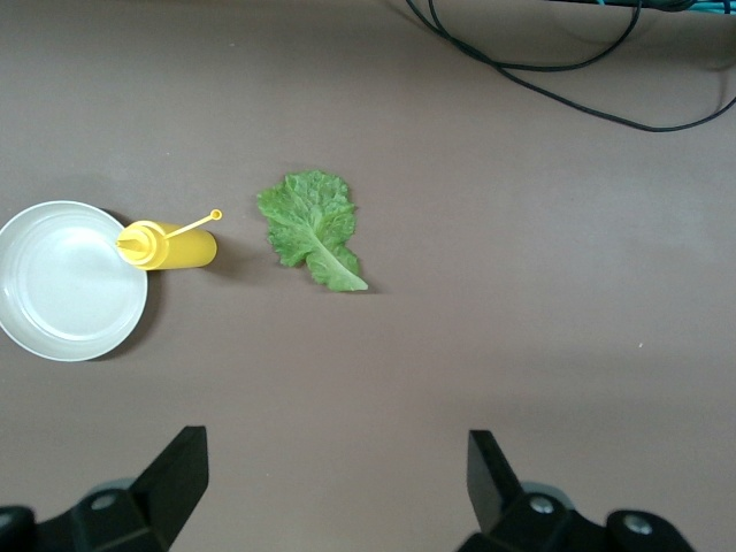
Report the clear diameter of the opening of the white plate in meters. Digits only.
0.185
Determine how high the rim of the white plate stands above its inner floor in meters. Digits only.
0.015
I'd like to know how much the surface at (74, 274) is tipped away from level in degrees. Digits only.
1
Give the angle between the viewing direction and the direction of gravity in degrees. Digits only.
3
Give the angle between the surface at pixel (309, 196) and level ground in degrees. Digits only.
10
